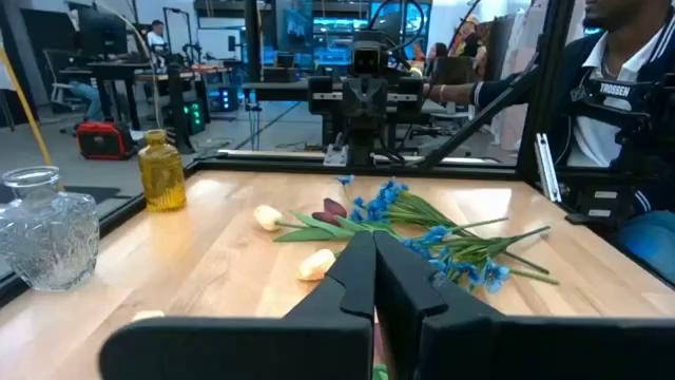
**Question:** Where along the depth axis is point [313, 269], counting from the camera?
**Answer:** about 0.39 m

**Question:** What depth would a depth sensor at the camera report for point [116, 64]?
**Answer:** about 3.63 m

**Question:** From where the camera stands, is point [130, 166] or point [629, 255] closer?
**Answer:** point [629, 255]

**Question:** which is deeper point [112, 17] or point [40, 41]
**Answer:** point [40, 41]

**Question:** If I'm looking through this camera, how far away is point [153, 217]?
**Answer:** about 0.53 m

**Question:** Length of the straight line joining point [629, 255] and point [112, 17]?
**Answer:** about 4.68 m

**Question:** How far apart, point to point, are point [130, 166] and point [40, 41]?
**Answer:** about 2.69 m

